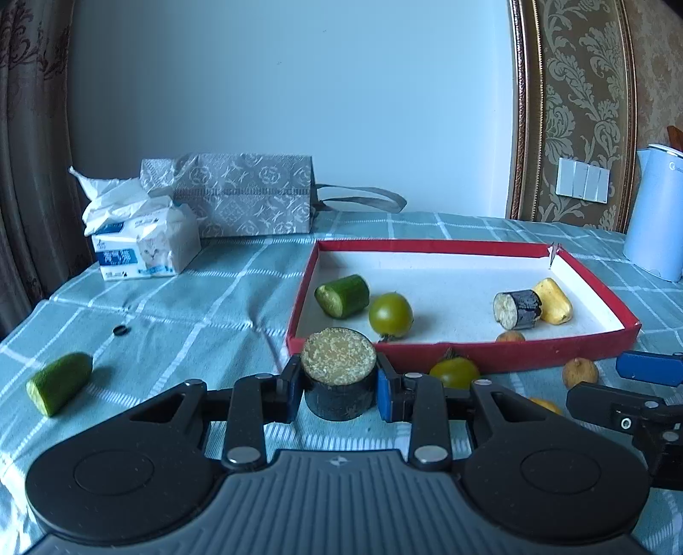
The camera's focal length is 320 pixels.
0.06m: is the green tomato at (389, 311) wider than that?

No.

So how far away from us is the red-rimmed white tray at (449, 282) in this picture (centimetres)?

33.6cm.

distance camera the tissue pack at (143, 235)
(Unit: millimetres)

338mm.

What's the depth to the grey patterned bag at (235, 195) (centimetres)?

45.9cm.

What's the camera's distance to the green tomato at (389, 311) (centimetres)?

24.3cm.

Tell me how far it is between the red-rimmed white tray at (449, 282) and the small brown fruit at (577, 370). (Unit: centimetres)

17.8cm.

